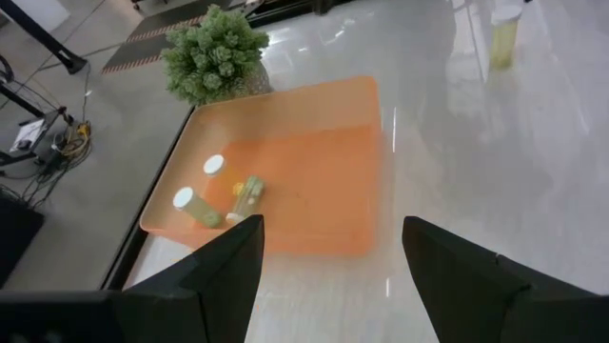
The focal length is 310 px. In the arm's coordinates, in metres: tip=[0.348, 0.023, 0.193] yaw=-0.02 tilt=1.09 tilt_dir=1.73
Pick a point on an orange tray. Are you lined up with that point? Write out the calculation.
Orange tray: at (314, 181)
Going straight down, the gripper lands at: (398, 342)
Error right in the image: about -0.063 m
Error up in the image: about 0.173 m
Image right, in the arm's axes = (cos(yaw), sin(yaw)) = (cos(-0.02), sin(-0.02)) = (1.000, -0.020)
Image up, in the arm's axes = (-sin(yaw), cos(yaw)) = (0.020, 1.000)
Move = error right * image right + error up * image up = -0.063 * (1.000, -0.020) + 0.173 * (0.020, 1.000) = (-0.060, 0.174) m
New position = tip + move = (0.348, 0.023) + (-0.060, 0.174) = (0.288, 0.197) m
Length of the move = sqrt((-0.060)^2 + 0.174^2) = 0.184 m
Lined up (within 0.02 m)? 0.184 >= 0.02, so no
